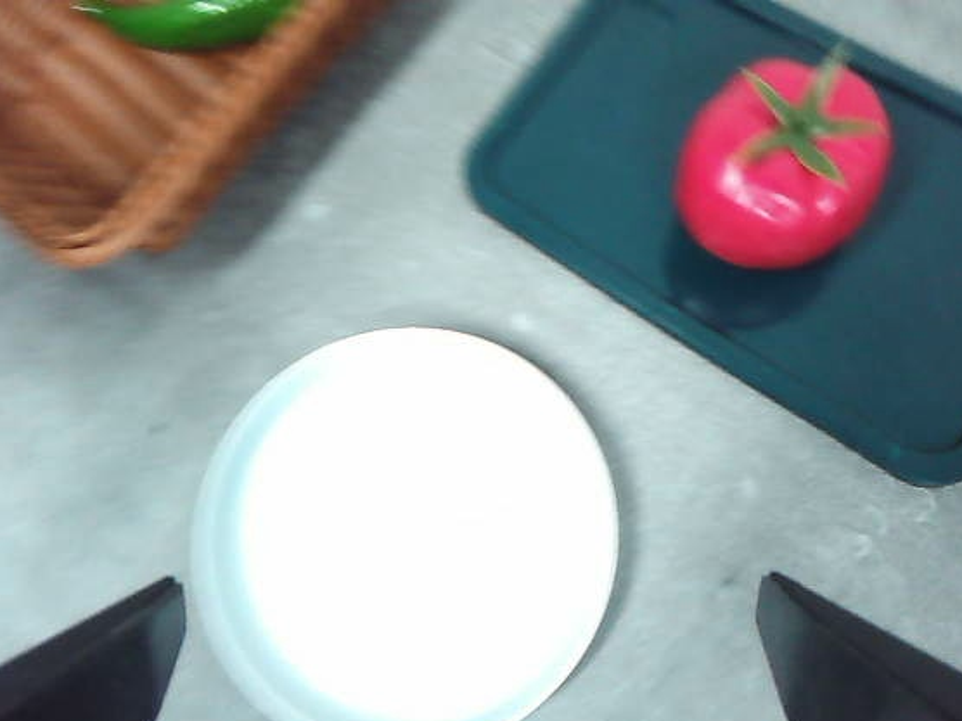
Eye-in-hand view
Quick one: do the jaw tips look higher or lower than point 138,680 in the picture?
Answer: higher
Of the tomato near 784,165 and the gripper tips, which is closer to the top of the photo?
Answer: the tomato near 784,165
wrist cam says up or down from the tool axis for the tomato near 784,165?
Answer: up
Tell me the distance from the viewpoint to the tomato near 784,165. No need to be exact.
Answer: 29 centimeters
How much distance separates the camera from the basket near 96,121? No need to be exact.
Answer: 43 centimeters
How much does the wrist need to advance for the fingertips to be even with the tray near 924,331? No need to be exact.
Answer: 22 centimeters
